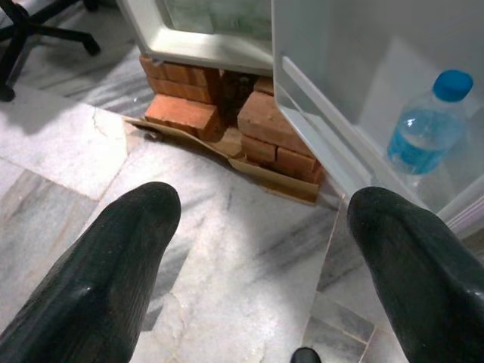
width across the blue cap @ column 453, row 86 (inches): 1.2
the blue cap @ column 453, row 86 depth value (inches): 11.4
